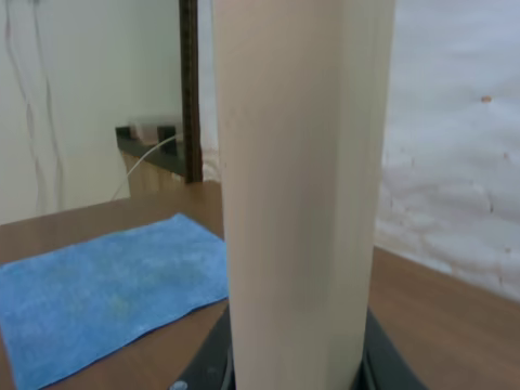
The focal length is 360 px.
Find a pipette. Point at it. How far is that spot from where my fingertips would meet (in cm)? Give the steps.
Where the fingertips would meet: at (295, 323), depth ≈ 9.7 cm
Pipette: at (301, 184), depth ≈ 5.6 cm
Ahead = object depth − fingertip depth = 5.6 − 9.7 = -4.1 cm
Right of the fingertips ≈ 0.1 cm
Down from the fingertips ≈ -3.7 cm
Straight-line distance = √(ahead² + right² + down²) = √((-4.1)² + 0.1² + (-3.7)²) = 5.5 cm
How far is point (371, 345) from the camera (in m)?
0.080
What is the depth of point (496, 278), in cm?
47.1
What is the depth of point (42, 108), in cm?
136.7
